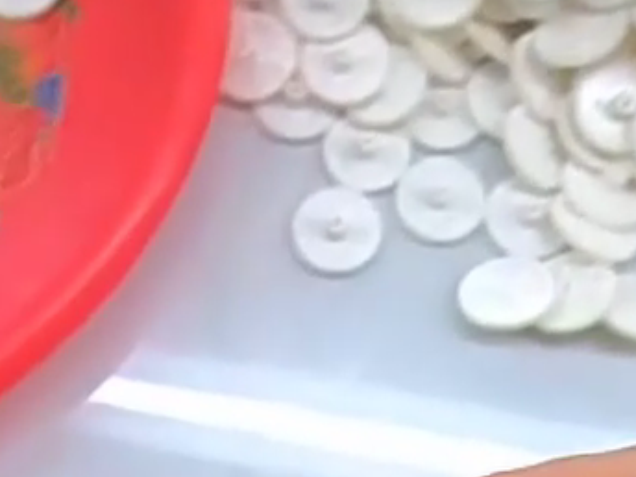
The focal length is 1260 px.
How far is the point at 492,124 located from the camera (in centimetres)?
30.9

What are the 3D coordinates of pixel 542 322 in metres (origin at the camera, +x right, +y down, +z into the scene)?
(0.052, 0.019, 0.288)

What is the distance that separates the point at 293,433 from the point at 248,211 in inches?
2.15

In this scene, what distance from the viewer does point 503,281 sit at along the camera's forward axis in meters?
0.292

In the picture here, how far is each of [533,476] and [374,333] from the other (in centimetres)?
7.7

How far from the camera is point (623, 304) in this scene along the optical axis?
28.8cm

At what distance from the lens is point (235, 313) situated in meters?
0.297

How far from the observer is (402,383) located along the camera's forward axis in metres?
0.294

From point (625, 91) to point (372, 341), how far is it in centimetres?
8.4

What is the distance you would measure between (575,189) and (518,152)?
1.6 cm

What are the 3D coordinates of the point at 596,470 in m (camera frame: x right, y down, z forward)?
(0.050, 0.042, 0.226)

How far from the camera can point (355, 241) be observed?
0.301 m

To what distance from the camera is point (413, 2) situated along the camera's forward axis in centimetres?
30.4

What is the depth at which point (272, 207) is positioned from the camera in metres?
0.305

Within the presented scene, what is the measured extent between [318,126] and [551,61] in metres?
0.059

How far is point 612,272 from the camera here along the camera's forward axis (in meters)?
0.291

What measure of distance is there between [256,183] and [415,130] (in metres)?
0.041

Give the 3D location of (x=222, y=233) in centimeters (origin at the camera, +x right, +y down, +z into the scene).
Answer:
(-2.3, -0.1, 30.3)
